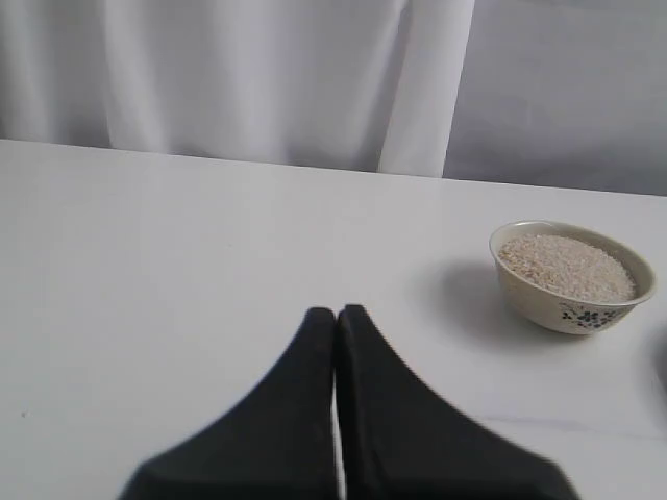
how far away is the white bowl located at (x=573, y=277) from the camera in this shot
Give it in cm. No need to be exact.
Approx. 41 centimeters.
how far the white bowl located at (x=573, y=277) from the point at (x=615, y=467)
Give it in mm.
Approx. 148 millimeters.
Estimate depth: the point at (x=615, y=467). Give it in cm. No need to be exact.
Approx. 31 centimeters.
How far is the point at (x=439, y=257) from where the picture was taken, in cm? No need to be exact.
Approx. 51 centimeters.
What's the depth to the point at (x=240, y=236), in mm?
Approx. 524 millimeters.
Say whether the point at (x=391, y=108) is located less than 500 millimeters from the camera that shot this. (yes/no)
No.
